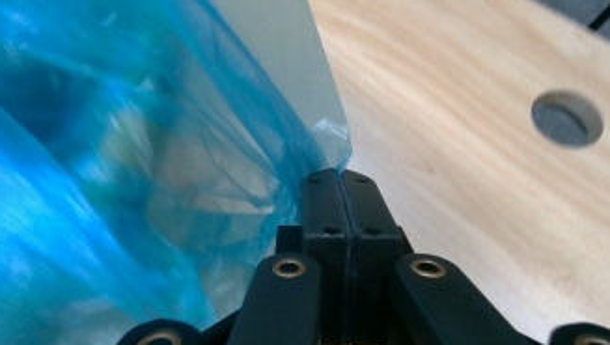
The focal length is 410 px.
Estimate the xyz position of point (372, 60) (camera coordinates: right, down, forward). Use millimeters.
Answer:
(53, -90, 330)

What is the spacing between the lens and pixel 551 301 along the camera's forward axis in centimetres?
24.7

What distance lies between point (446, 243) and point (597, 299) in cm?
9.3

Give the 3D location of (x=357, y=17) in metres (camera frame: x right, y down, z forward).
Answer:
(0.044, -0.131, 0.350)

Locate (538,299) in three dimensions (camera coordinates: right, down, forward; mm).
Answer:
(142, 77, 247)

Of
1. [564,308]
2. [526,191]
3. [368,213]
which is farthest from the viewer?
[526,191]

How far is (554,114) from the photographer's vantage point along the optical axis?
0.30 meters

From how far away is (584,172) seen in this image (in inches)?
11.14

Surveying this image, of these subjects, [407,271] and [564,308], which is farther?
[564,308]

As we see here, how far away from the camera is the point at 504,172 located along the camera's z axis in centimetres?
28.4

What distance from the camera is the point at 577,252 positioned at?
0.26 metres

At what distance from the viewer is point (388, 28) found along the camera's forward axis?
1.126 ft

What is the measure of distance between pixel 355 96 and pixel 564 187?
15.8 cm

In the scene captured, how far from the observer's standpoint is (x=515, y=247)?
0.26 m

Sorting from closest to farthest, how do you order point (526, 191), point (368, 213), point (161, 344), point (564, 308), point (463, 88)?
point (161, 344)
point (368, 213)
point (564, 308)
point (526, 191)
point (463, 88)

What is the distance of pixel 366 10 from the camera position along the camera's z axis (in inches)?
13.92

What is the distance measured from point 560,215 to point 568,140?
0.195ft

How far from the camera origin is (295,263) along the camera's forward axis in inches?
2.93

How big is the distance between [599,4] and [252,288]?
1445 mm

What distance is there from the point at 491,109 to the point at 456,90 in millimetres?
29

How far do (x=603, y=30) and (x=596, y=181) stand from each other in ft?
3.60

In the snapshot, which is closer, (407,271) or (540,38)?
(407,271)

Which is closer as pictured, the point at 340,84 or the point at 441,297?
the point at 441,297
